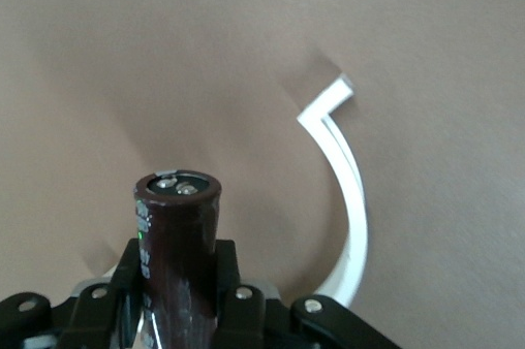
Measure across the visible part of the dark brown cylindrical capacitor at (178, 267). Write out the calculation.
Actual span ≈ 2.5 cm
Endpoints: (142, 267), (214, 267)
Span in pixels = 214 - 142 = 72 px
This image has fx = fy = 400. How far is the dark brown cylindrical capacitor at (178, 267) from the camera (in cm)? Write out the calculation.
Depth = focal length * actual span / span in pixels = 400 * 2.5 / 72 = 13.9 cm
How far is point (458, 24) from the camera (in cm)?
17.2
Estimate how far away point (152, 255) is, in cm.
13.2
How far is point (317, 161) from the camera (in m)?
0.20
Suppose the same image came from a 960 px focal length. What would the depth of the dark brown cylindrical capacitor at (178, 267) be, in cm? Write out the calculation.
Depth = focal length * actual span / span in pixels = 960 * 2.5 / 72 = 33.3 cm
